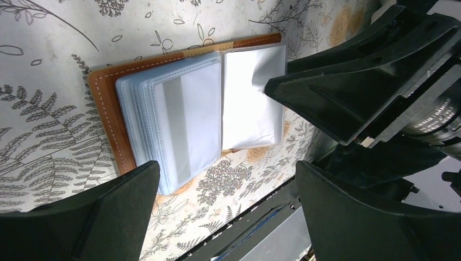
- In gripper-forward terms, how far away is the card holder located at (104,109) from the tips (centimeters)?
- 1.4 cm
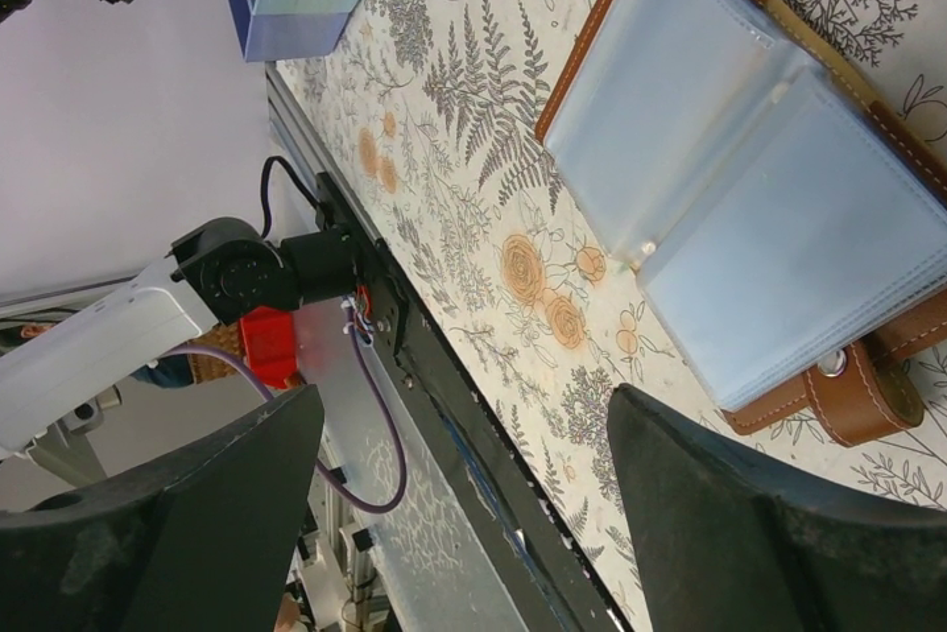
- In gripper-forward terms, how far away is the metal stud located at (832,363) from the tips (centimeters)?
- 1.4 cm
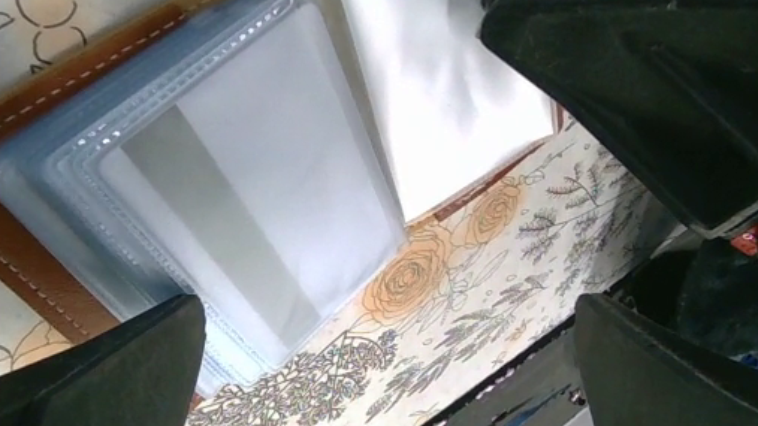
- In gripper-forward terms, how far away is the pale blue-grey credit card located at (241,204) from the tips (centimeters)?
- 1.4 cm
